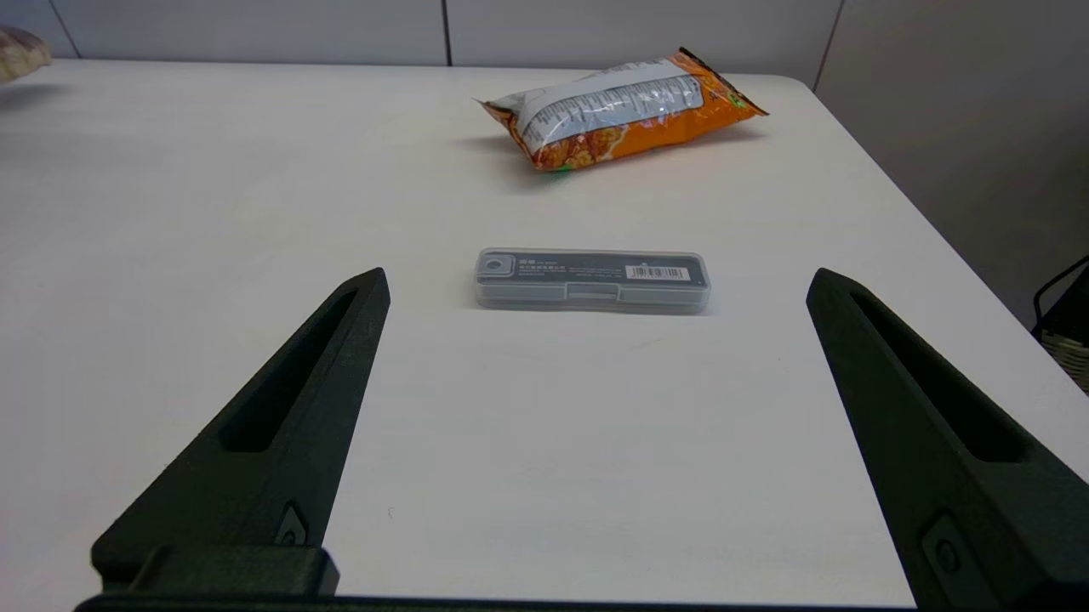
1. i need the depth for the orange snack bag at 622,105
Use cm.
Close to 44.3 cm.
2. Compared to 3.1 cm, is the orange snack bag at 622,105 wider? Reply YES or NO.
YES
